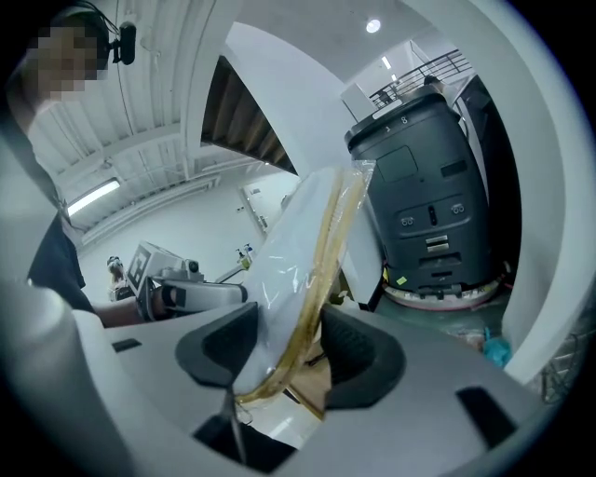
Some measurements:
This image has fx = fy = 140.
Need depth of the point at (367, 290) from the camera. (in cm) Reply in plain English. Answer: 79cm.
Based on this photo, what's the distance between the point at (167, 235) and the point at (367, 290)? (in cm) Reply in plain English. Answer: approx 342cm
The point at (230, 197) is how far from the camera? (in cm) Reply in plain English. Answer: Depth: 319cm.
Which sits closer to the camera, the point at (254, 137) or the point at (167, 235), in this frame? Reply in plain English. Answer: Closer: the point at (254, 137)
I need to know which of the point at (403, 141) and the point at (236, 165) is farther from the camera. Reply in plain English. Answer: The point at (236, 165), by depth.
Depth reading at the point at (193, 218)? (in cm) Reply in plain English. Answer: The depth is 268cm.
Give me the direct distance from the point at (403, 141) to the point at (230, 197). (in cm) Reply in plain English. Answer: About 344cm apart.
